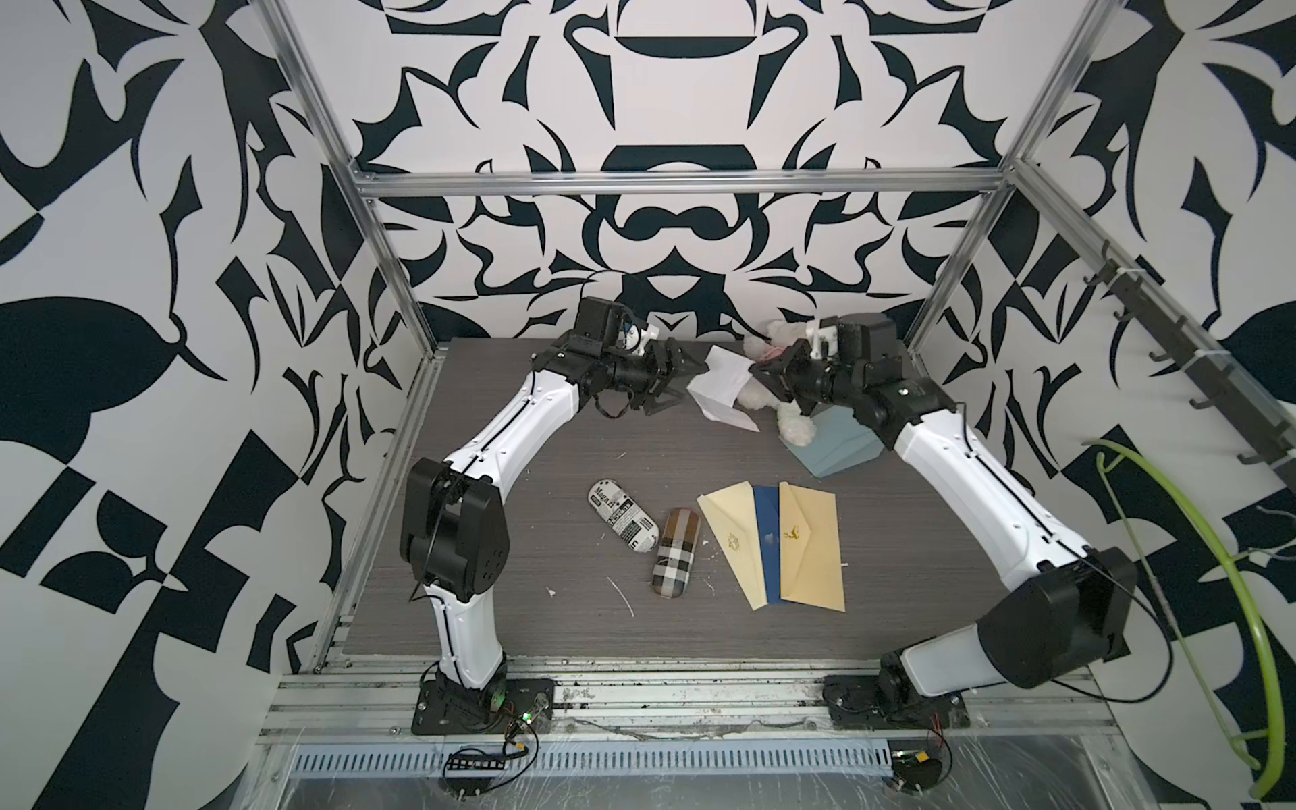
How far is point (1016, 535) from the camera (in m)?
0.449
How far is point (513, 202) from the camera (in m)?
0.981
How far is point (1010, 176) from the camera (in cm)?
90.7
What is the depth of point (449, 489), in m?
0.522
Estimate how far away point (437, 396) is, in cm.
113.3
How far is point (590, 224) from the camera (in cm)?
102.7
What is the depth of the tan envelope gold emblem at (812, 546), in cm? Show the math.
Physical size ≈ 20.6 cm
Endpoints: (812, 489), (812, 602)
Apparent size = 602 − 489 = 113 px
Focal length ≈ 510 px
Distance = focal length × physical size / apparent size = 510 × 20.6 / 113 = 93.0 cm
